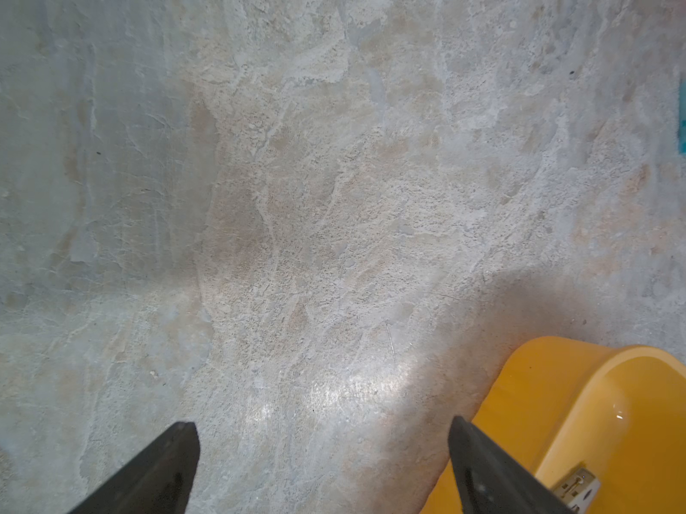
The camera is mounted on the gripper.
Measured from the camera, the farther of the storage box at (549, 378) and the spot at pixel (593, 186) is the spot at pixel (593, 186).
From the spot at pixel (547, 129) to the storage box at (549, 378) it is 16.7 centimetres.
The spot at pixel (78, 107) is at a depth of 15.1 centimetres.
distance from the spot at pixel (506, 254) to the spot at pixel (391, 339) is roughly 10.6 centimetres
